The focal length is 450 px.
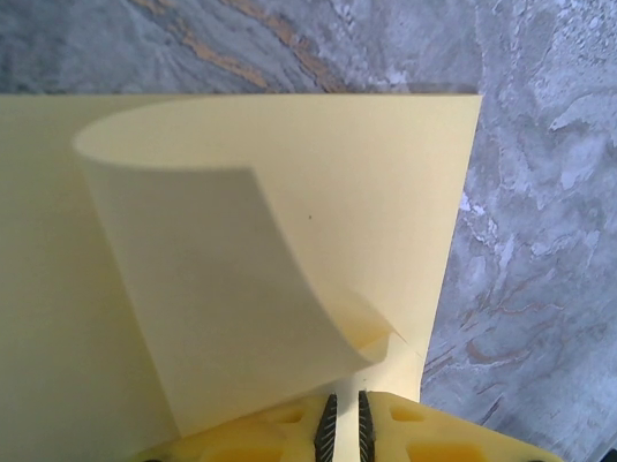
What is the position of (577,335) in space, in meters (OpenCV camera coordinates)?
(0.116, 0.045, 0.187)

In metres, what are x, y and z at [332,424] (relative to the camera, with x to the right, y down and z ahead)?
(0.005, 0.037, 0.085)

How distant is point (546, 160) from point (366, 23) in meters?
0.071

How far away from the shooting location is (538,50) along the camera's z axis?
0.091m

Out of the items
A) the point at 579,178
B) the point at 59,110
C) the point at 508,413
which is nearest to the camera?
the point at 59,110

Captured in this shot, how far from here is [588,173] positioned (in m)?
0.129

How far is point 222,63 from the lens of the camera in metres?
0.054

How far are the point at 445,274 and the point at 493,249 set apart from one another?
0.018m

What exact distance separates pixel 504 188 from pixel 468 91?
31mm

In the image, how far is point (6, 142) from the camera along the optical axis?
0.044m

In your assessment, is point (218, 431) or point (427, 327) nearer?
point (218, 431)

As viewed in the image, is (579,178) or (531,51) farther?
(579,178)

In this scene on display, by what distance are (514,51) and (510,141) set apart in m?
0.019

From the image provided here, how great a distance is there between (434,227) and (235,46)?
0.181 feet

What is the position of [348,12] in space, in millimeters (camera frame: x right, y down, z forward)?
(5, -29, 61)

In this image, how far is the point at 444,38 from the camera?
7.4 cm

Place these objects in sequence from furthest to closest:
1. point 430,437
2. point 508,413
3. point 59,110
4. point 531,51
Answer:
1. point 508,413
2. point 531,51
3. point 430,437
4. point 59,110

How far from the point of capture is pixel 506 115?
93mm

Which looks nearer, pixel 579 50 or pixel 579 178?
pixel 579 50

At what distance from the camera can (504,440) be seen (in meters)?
0.064

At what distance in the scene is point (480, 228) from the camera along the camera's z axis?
103mm

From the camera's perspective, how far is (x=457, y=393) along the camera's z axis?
130 mm
